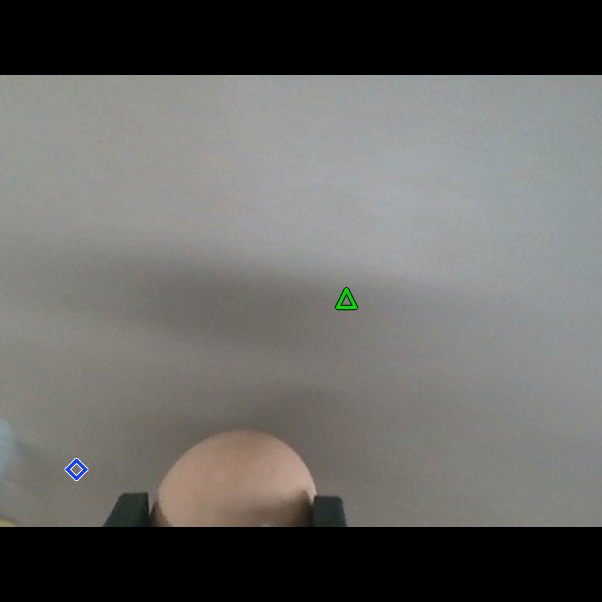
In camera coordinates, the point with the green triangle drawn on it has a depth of 31.2 cm.
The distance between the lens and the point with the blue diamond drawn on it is 32.6 cm.
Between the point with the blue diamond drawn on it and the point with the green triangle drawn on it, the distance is 17.1 cm.
